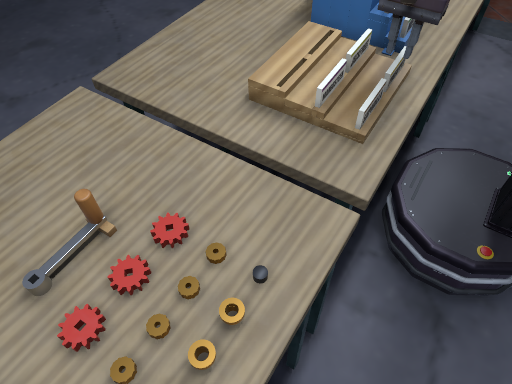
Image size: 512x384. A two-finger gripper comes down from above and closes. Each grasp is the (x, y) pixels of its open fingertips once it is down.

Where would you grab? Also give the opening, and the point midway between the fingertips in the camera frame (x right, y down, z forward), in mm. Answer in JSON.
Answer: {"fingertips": [[183, 368], [223, 347]], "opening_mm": 56, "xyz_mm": [-66, 209, 494]}

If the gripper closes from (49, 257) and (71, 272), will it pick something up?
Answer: Yes

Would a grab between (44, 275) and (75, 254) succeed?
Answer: No

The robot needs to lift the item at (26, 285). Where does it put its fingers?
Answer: [[49, 251], [79, 270]]

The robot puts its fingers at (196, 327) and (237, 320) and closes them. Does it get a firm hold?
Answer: No

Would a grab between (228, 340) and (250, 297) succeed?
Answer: Yes

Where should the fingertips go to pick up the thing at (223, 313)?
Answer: [[212, 319], [253, 311]]

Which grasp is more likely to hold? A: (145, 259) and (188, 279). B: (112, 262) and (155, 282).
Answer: B

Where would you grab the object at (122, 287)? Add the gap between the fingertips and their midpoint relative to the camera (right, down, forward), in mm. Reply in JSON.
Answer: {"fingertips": [[104, 291], [155, 260]], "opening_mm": 80, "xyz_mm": [-182, 122, 570]}

